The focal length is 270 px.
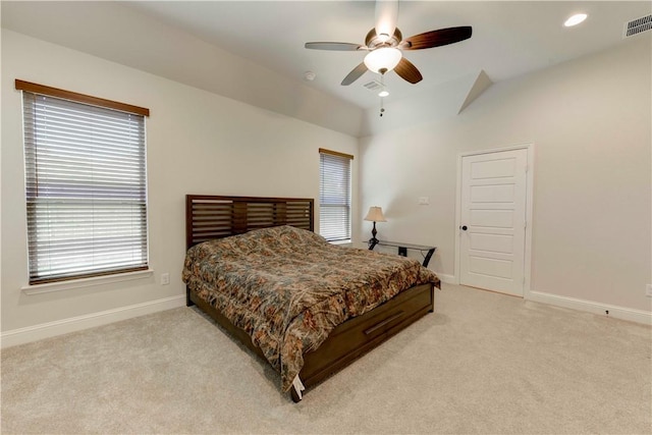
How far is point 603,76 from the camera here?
9.35 feet

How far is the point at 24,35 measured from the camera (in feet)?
7.21

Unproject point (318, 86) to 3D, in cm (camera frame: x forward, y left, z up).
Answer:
(375, 11, 186)

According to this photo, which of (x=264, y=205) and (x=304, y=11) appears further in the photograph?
(x=264, y=205)

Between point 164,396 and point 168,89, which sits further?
point 168,89

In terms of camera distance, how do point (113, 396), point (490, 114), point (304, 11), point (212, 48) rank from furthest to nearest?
point (490, 114) > point (212, 48) > point (304, 11) > point (113, 396)

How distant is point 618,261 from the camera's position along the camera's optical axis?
9.23 ft

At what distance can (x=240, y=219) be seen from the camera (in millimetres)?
3527

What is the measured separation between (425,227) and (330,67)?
2.78 m

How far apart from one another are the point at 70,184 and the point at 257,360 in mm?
2336

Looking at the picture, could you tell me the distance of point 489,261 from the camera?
3723 millimetres

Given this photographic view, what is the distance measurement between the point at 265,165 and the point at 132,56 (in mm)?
1804

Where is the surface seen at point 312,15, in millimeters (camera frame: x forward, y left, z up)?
(2352, 122, 1788)

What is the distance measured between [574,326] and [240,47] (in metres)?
4.43

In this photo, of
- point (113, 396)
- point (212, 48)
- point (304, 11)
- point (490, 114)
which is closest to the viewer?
point (113, 396)

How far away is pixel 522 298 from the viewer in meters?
3.41

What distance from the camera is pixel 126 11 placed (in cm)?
229

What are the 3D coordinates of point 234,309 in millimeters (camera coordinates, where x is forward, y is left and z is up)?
(2117, 728, -732)

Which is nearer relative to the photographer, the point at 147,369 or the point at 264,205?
the point at 147,369

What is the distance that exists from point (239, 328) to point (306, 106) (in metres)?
3.22

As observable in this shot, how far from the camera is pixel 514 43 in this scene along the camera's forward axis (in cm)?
273

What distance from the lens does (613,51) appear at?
279cm

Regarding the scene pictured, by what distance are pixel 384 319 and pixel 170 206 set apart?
8.43 ft
